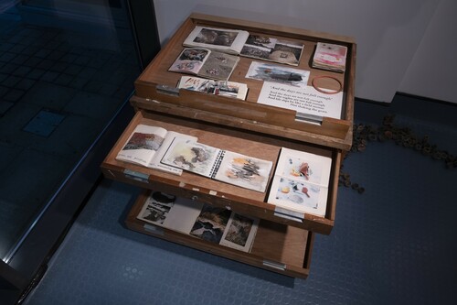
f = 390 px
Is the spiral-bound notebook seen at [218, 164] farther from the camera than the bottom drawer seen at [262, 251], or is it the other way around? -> the bottom drawer
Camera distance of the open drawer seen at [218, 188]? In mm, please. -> 1323 mm
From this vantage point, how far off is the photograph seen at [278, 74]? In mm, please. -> 1527 mm
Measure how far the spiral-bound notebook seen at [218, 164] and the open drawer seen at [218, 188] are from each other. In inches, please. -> 3.6 in
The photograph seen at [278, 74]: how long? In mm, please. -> 233 mm
